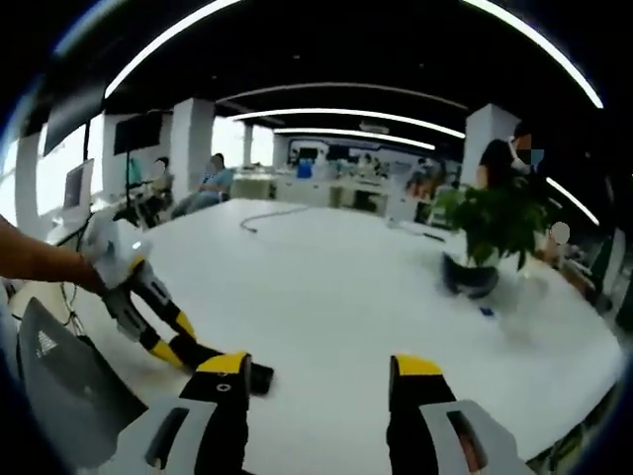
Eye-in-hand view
Estimate depth: point (416, 187).
(A) 1.5 meters (B) 2.6 meters
B
Estimate depth: point (407, 93).
(A) 1.6 meters (B) 2.6 meters (C) 1.0 meters (D) 4.2 meters
B
Estimate depth: point (343, 186).
(A) 2.7 meters (B) 1.8 meters
A
Estimate depth: point (336, 314).
(A) 0.4 meters (B) 0.2 meters (C) 0.1 meters
A
Estimate depth: point (149, 215).
(A) 3.3 meters (B) 6.1 meters (C) 0.9 meters (D) 1.7 meters
D
Estimate depth: point (392, 331).
(A) 1.3 meters (B) 0.6 meters (C) 0.3 meters (D) 0.2 meters
C
Please verify whether the lens is less than 2 meters from point (397, 117).
(A) No (B) Yes
A
